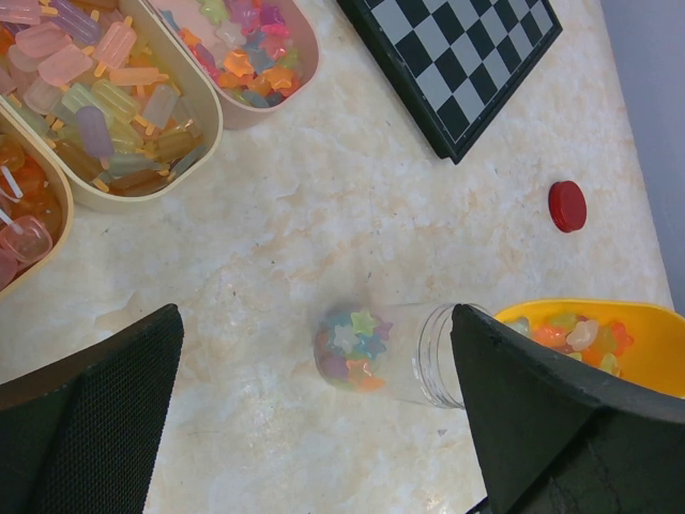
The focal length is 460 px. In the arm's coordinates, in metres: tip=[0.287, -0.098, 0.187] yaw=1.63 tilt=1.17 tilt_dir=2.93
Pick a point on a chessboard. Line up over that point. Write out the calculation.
Chessboard: pixel (458, 48)
Going straight down, the gripper lands at: (172, 337)
Offset right in the image ≈ 0.257 m
Offset up in the image ≈ 0.290 m
Image right, in the arm's axes = (cos(yaw), sin(yaw)) = (cos(1.63), sin(1.63)) = (-0.059, 0.998)
Image up, in the arm's axes = (-sin(yaw), cos(yaw)) = (-0.998, -0.059)
Move = offset right · image right + offset up · image up = 0.257 · (-0.059, 0.998) + 0.290 · (-0.998, -0.059) = (-0.305, 0.239) m
Target = tip + move = (0.287, -0.098) + (-0.305, 0.239) = (-0.018, 0.141) m
Length of the move = √((-0.305)² + 0.239²) = 0.387 m
Lined up before the move (within 0.02 m)? 0.387 ≥ 0.02, so no
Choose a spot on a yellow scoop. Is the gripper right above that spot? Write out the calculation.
Yellow scoop: pixel (673, 361)
Going straight down, the gripper lands at: (172, 337)
Offset right in the image ≈ 0.229 m
Offset up in the image ≈ -0.016 m
Image right, in the arm's axes = (cos(yaw), sin(yaw)) = (cos(1.63), sin(1.63)) = (-0.059, 0.998)
Image up, in the arm's axes = (-sin(yaw), cos(yaw)) = (-0.998, -0.059)
Move = offset right · image right + offset up · image up = 0.229 · (-0.059, 0.998) + (-0.016) · (-0.998, -0.059) = (0.002, 0.229) m
Target = tip + move = (0.287, -0.098) + (0.002, 0.229) = (0.289, 0.131) m
Length of the move = √(0.002² + 0.229²) = 0.229 m
Lined up (within 0.02 m)? 0.229 ≥ 0.02, so no
